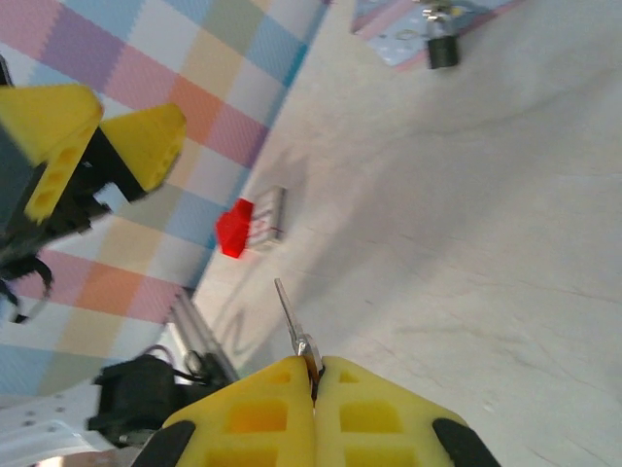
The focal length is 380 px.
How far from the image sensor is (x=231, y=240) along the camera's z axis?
1.879 ft

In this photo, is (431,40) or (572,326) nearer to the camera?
(572,326)

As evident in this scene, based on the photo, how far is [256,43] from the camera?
690mm

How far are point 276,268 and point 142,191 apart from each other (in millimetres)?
259

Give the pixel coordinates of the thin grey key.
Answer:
(290, 316)

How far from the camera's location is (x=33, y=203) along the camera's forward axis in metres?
0.164

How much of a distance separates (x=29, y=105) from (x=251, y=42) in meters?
0.609

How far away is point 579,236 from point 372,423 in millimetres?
241

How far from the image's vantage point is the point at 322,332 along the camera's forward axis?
399 millimetres

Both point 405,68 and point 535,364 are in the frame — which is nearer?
point 535,364

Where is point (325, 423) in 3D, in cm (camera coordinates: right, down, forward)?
(0.3, 3.1, 6.3)

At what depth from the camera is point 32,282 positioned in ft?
2.009

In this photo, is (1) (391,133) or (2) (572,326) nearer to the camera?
(2) (572,326)

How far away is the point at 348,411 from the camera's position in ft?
0.232

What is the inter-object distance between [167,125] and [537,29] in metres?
0.314

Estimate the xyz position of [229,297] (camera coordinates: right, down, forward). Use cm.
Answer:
(-11.6, 9.5, 58.0)

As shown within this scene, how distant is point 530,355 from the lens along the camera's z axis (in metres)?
0.244

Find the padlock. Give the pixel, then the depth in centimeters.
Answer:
(440, 49), 37.1 centimeters

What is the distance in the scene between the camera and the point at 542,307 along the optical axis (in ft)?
0.813
